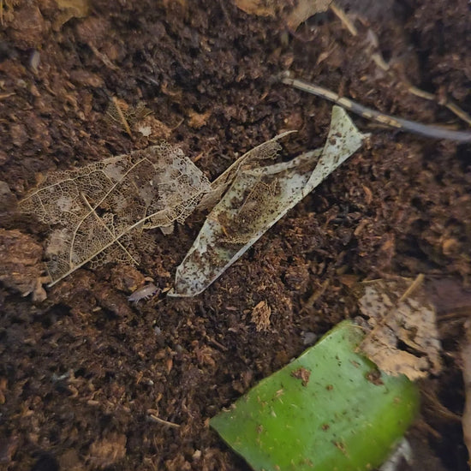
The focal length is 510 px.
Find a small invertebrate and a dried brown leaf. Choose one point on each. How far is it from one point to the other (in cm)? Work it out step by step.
Small invertebrate: pixel (144, 293), depth ≈ 11.3 cm
Dried brown leaf: pixel (114, 205), depth ≈ 11.2 cm
Offset in the image plane ≈ 2.0 cm
Depth offset = 11.3 - 11.2 = 0.1 cm
Total distance = √(offset in the image plane² + depth offset²) = √(2.0² + 0.1²) = 2.0 cm
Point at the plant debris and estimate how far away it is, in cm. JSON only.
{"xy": [258, 200], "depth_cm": 11.8}
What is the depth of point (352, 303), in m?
0.120
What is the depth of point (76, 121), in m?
0.106
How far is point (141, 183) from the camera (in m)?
0.113
